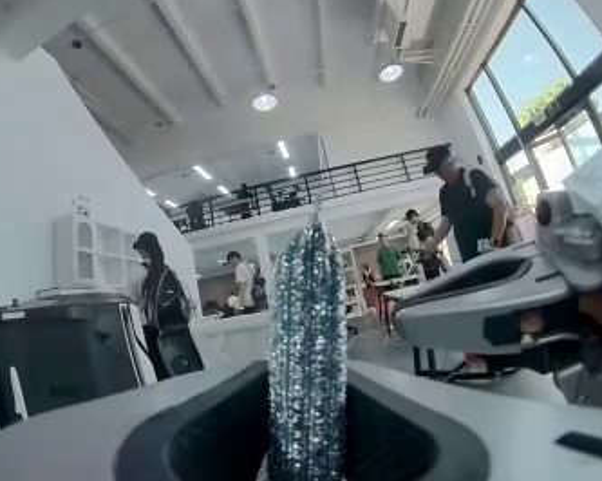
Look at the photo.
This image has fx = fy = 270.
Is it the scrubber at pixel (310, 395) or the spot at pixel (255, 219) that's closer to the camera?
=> the scrubber at pixel (310, 395)
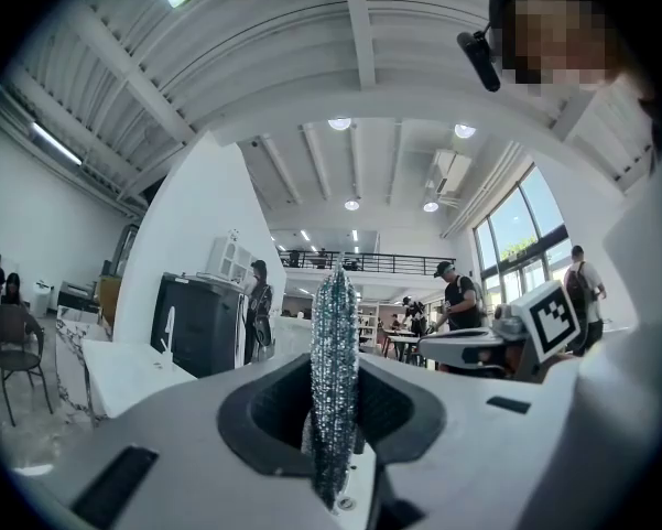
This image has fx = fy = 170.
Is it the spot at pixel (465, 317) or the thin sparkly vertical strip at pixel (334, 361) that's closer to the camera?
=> the thin sparkly vertical strip at pixel (334, 361)
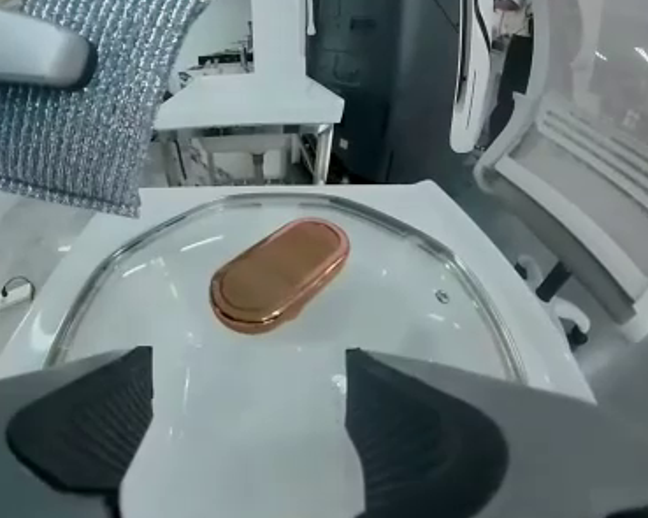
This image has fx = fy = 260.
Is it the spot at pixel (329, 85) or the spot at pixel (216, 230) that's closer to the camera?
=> the spot at pixel (216, 230)
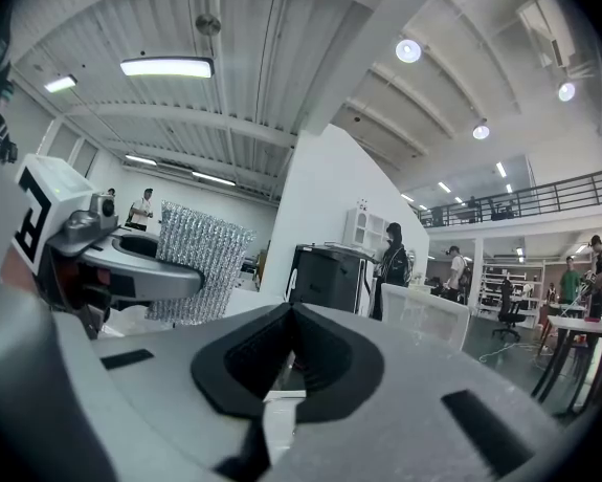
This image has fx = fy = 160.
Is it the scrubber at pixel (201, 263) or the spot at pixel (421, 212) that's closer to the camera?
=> the scrubber at pixel (201, 263)
